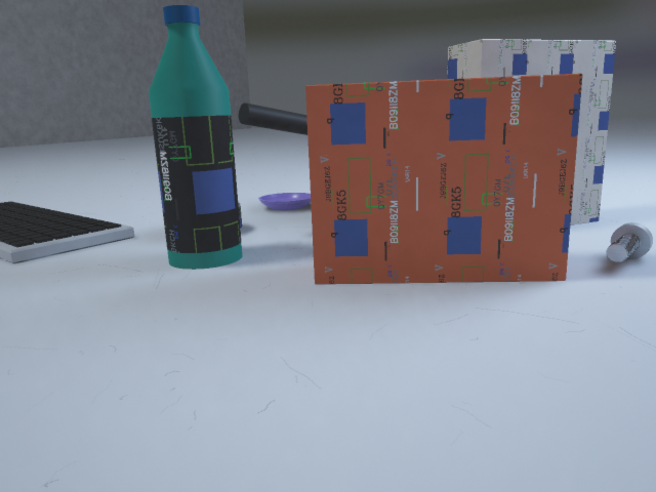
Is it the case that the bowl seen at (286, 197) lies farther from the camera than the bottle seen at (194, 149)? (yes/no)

Yes

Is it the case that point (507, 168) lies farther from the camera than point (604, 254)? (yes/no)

No

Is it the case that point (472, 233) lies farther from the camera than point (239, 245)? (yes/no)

No

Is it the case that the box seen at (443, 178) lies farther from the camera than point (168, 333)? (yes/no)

Yes

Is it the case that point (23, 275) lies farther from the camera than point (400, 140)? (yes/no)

Yes

